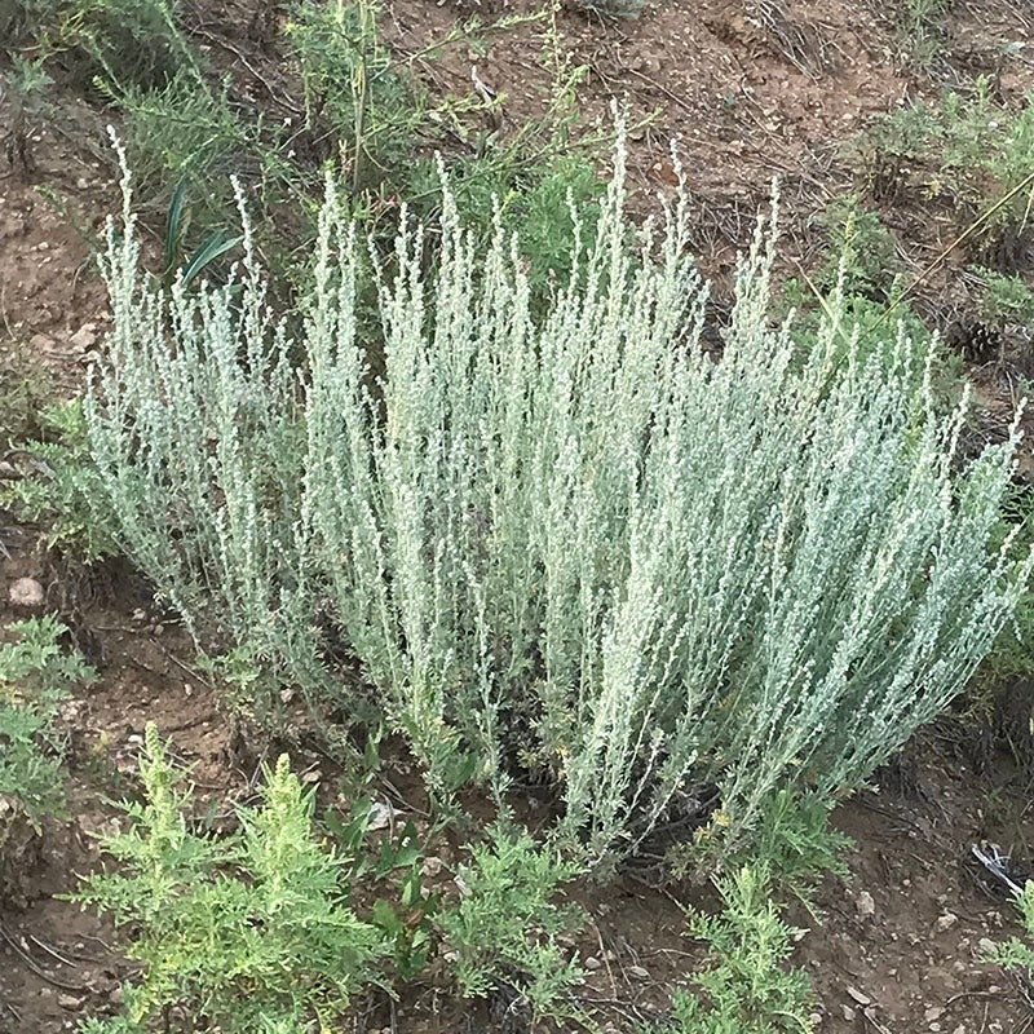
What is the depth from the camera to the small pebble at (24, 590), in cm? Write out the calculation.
Opposite edges: (8, 592), (44, 592)
Physical size across the line of sight ≈ 7.1 cm
Size in pixels = 44 - 8 = 36 px
Focal length ≈ 1250 px
Distance = focal length · physical size / size in pixels = 1250 · 7.1 / 36 = 246.5 cm
